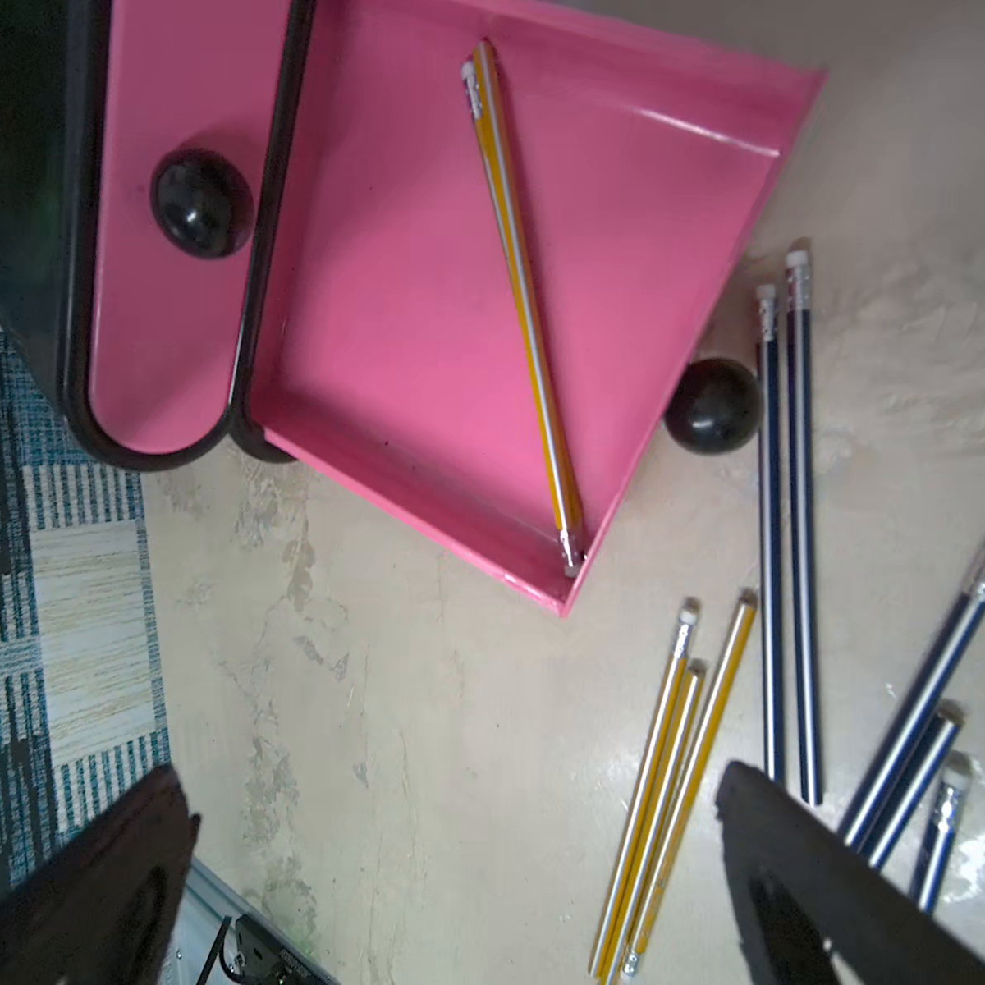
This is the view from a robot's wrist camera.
The gripper, to aim squarely at the yellow pencil at 481,70, must move in the image up.
From the fingertips, the distance to the black knob at 202,203 comes to 0.177 metres.
Taken left-right from the claw, the yellow pencil at 481,70 is located 0.009 metres to the right.
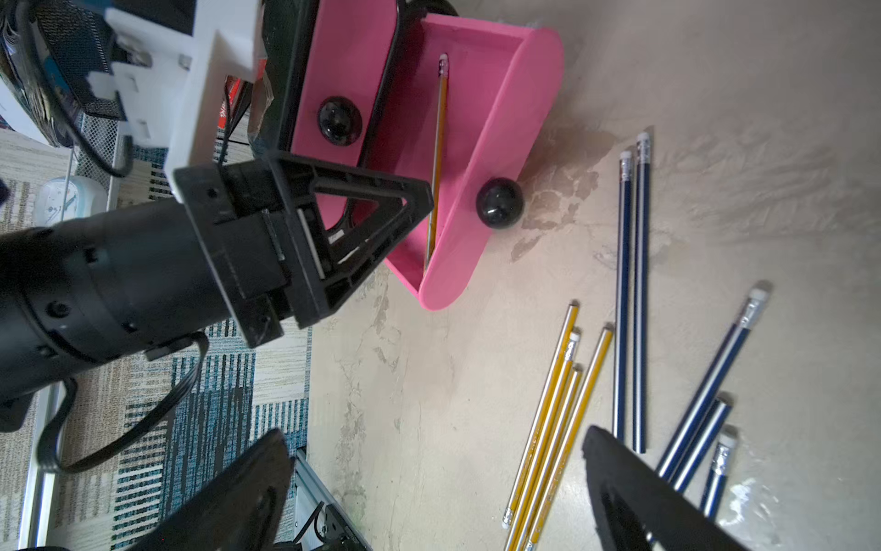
The gripper, to aim squarely at the yellow pencil at 445,60, must move in the image up.
Taken left-right from the claw, the yellow pencil at 445,60 is located 0.006 metres to the right.
